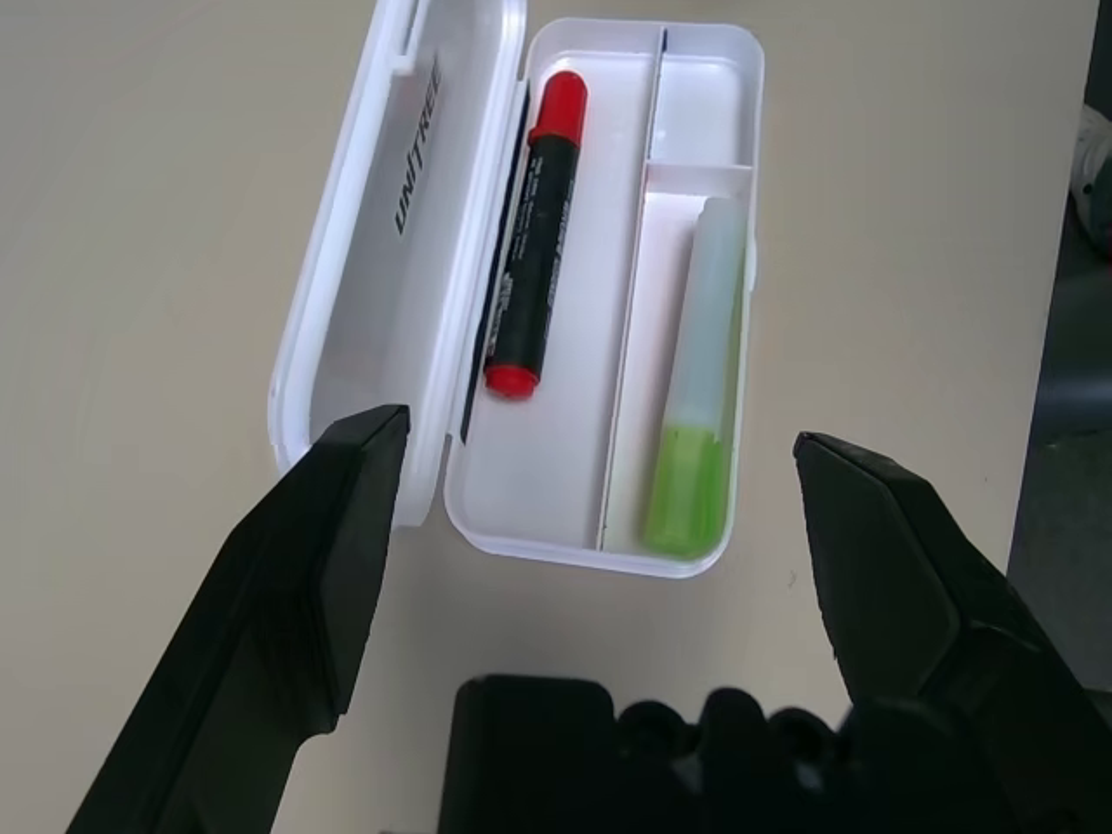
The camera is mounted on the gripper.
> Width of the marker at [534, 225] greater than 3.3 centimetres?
No
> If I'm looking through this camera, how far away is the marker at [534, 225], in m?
The depth is 0.232 metres.
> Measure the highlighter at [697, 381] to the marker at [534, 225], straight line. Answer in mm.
About 79 millimetres.
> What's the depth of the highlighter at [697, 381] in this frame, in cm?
20.3 centimetres, roughly.
